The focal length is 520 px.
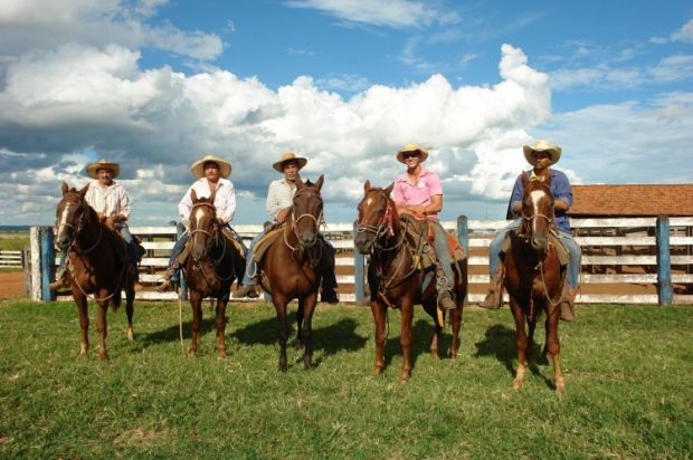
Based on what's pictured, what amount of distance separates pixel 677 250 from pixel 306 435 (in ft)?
85.4

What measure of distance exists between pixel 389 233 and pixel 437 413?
2.35 m

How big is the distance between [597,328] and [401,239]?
19.3 feet

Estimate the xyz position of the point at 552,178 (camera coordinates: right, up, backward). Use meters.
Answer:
(2.90, 0.73, -7.36)

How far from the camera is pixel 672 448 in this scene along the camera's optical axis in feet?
15.4

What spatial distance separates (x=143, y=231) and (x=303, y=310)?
827 cm

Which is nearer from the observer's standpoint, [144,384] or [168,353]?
[144,384]

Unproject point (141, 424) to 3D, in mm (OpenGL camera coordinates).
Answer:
(-2187, -2080, -5578)

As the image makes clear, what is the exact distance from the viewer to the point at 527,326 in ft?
34.8

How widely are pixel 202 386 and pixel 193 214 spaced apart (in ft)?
8.92

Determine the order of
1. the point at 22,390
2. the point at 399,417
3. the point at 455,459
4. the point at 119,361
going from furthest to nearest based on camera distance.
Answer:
the point at 119,361 > the point at 22,390 > the point at 399,417 > the point at 455,459

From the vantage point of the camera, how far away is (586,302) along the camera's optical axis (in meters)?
13.0

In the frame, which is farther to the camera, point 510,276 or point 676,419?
point 510,276

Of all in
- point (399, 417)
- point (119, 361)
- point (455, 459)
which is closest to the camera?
point (455, 459)

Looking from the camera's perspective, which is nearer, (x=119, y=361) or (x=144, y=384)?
(x=144, y=384)

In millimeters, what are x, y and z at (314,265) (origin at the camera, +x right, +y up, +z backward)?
(-475, -525, -7805)

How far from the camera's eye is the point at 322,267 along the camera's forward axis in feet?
27.5

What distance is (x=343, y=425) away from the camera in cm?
543

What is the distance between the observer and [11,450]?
16.0 ft

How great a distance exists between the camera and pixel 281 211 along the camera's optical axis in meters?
8.66

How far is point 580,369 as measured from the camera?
7609mm

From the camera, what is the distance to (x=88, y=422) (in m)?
5.64

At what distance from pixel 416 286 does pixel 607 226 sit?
7967 millimetres
